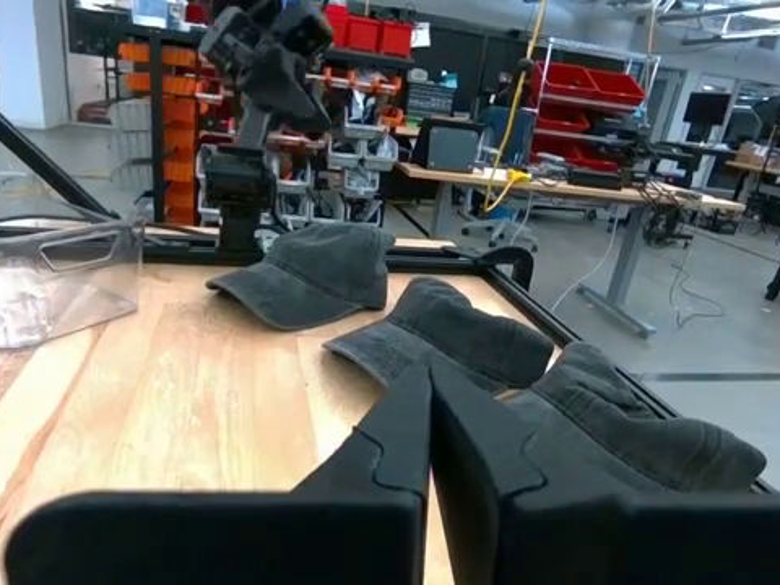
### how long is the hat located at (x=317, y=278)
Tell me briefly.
About 7.1 in.

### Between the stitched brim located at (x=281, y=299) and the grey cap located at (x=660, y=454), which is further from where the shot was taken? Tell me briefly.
The stitched brim lies farther out.

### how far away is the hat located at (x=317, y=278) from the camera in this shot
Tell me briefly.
It's about 24.6 in away.

